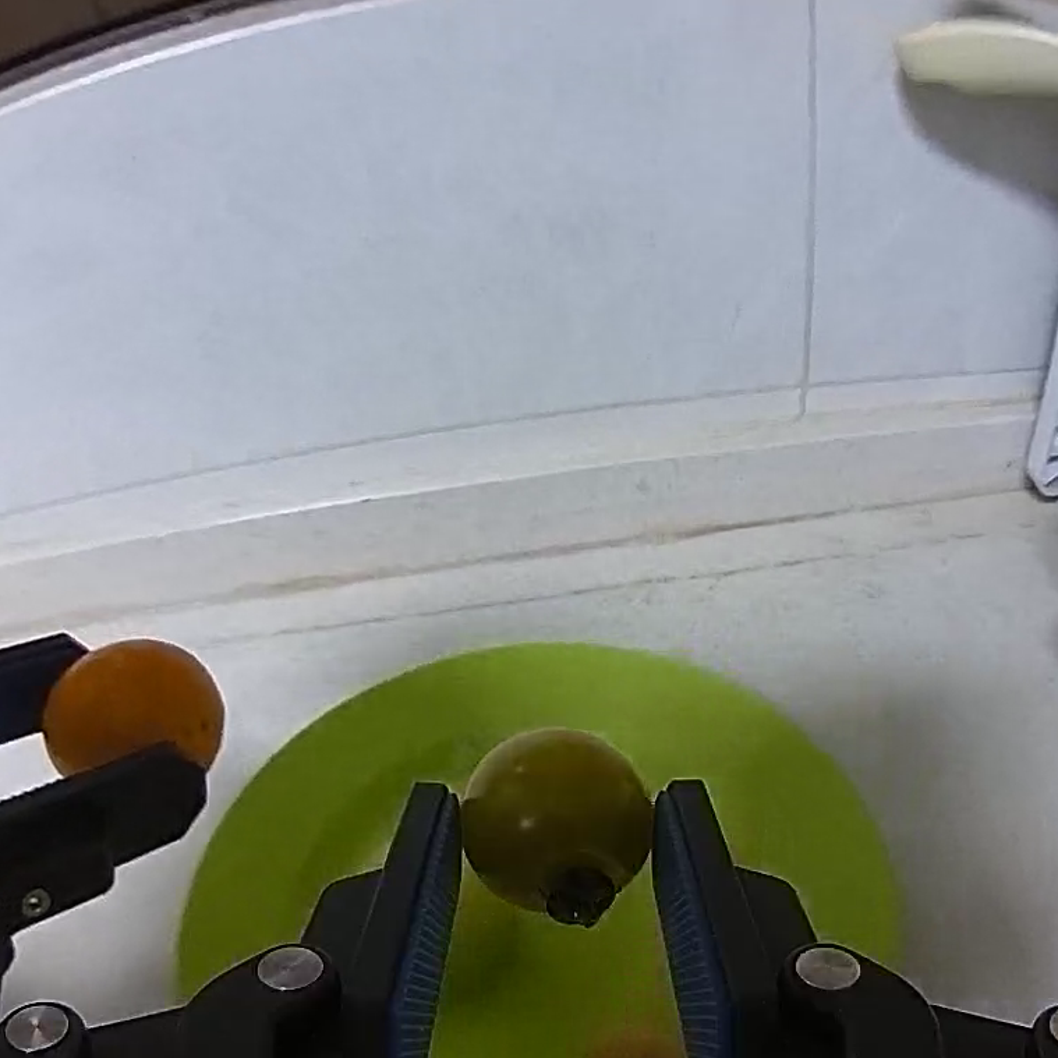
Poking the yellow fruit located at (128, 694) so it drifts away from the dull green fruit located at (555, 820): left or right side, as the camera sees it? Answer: Right
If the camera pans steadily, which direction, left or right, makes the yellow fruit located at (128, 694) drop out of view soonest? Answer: Right
